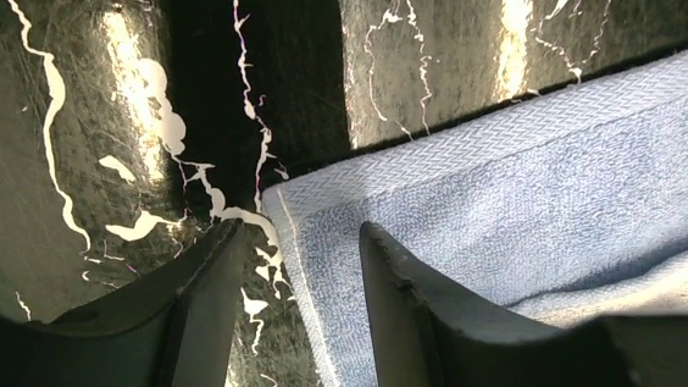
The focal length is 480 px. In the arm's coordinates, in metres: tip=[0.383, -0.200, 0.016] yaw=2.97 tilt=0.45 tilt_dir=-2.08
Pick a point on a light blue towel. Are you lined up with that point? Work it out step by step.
Light blue towel: at (553, 204)
Where the gripper would land: (298, 227)
Gap right in the image ~ 0.087 m
Gap up in the image ~ 0.004 m
Image right, in the arm's axes = (cos(yaw), sin(yaw)) = (cos(2.97), sin(2.97)) = (-0.985, 0.171)
Image up, in the arm's axes = (-sin(yaw), cos(yaw)) = (-0.171, -0.985)
Move = gap right * image right + gap up * image up = 0.087 * (-0.985, 0.171) + 0.004 * (-0.171, -0.985) = (-0.086, 0.011) m
New position = tip + move = (0.383, -0.200) + (-0.086, 0.011) = (0.297, -0.189) m
Length of the move = sqrt((-0.086)**2 + 0.011**2) = 0.087 m
Lined up (within 0.02 m)? 0.087 >= 0.02, so no
